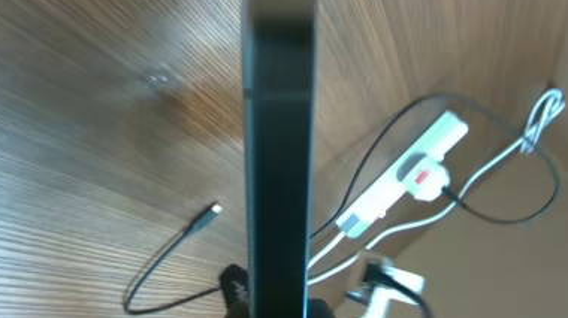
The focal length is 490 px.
| the phone at pixel (281, 154) distance from viewpoint | 6.2 centimeters. |
| range to the spot at pixel (429, 193) | 59.8 centimeters. |
| far object the spot at pixel (281, 184) vs the spot at pixel (11, 23) | The spot at pixel (11, 23). |
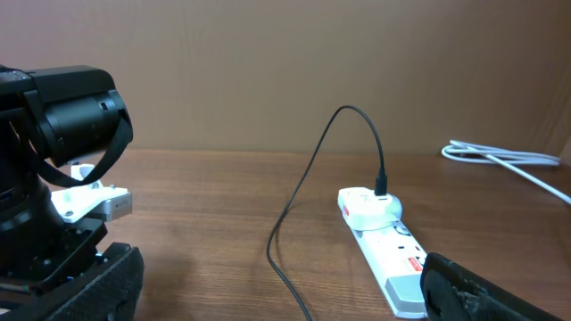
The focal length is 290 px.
| the spot at pixel (264, 69) distance from viewpoint | 57.5 centimeters. |
| range to the socket at pixel (384, 241) | 34.4 centimeters. |
| far object the spot at pixel (371, 140) vs the spot at pixel (265, 257) | The spot at pixel (371, 140). |
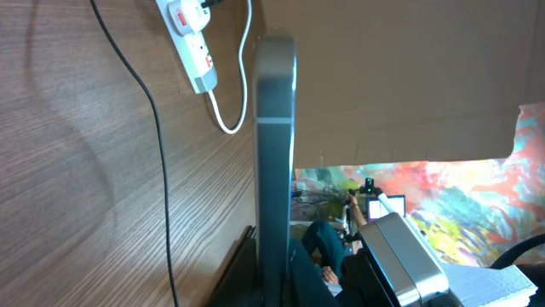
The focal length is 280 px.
| the spot at pixel (402, 208) distance from viewpoint | 233.8 centimeters. |
| range to the phone at pixel (274, 145) | 6.1 centimeters. |
| far object the spot at pixel (410, 293) vs the socket at pixel (192, 43) | The socket at pixel (192, 43). |
